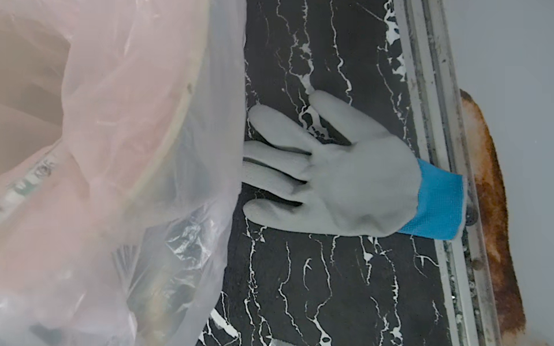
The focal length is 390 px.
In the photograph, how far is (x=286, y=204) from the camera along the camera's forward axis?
367mm

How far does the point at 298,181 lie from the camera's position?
0.366m

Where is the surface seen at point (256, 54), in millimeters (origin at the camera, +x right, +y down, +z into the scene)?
(-24, -108, 389)

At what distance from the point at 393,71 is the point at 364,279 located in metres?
0.192

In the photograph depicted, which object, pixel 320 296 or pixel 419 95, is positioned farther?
pixel 419 95

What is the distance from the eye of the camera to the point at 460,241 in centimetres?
43.6

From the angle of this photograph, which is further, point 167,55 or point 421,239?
point 421,239

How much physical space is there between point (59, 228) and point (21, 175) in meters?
0.029

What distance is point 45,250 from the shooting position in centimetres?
10.2

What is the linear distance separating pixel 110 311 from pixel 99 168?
46 millimetres

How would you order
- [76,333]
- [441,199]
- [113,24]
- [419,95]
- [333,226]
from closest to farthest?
[76,333] < [113,24] < [333,226] < [441,199] < [419,95]

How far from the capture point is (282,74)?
39.3 centimetres

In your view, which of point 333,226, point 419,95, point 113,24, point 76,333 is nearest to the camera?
point 76,333

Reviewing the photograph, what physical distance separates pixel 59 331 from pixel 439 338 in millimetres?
376

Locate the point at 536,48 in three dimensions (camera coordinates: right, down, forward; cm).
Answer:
(21.5, -9.8, 39.7)

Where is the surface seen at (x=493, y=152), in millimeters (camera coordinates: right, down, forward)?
(209, -18, 449)

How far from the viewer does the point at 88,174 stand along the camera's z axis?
11.4 cm

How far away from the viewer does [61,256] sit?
101mm

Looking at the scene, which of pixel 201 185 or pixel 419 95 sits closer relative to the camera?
pixel 201 185

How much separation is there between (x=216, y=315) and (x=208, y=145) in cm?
25.4

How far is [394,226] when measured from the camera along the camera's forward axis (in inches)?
15.24

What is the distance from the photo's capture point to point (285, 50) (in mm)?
397

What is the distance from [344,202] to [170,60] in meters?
0.271
